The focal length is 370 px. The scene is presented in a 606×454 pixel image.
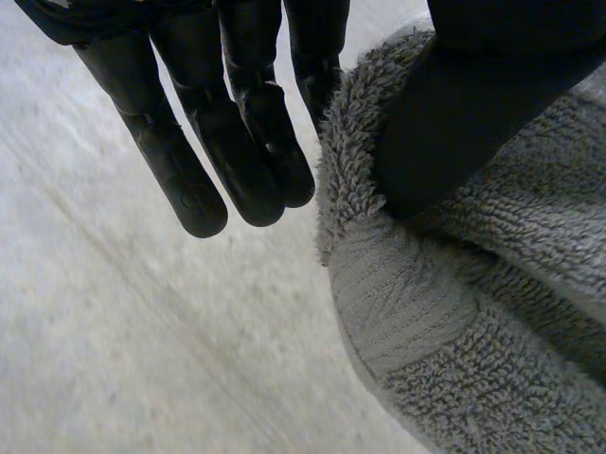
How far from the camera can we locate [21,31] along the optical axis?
82.6 cm

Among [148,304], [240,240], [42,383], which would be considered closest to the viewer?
[42,383]

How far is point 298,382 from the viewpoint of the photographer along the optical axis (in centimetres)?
65.4

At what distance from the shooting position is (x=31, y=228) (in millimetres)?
633

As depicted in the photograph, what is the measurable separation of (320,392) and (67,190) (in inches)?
23.36

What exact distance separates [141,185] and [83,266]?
0.191m

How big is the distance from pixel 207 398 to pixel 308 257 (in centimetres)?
32.7

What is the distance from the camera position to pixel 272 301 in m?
0.710

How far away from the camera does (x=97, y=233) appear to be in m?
0.665

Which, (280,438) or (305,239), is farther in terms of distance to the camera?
(305,239)

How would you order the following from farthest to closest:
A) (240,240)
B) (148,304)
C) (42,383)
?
(240,240) > (148,304) > (42,383)

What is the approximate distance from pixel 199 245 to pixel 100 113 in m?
0.370

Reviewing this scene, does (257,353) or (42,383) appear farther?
(257,353)

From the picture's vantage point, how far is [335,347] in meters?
0.708

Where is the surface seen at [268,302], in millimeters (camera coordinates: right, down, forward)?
(-67, 137, 707)

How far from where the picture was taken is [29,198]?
657 mm

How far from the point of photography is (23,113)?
28.77 inches

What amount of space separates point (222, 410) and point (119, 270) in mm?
295

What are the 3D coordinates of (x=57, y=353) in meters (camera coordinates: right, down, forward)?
(-0.374, 0.187, 0.559)

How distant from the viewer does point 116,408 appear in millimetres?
550

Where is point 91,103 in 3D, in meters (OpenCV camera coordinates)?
(-0.457, -0.273, 0.792)

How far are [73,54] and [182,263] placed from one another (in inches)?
22.58

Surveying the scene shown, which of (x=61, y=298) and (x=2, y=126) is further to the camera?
(x=2, y=126)
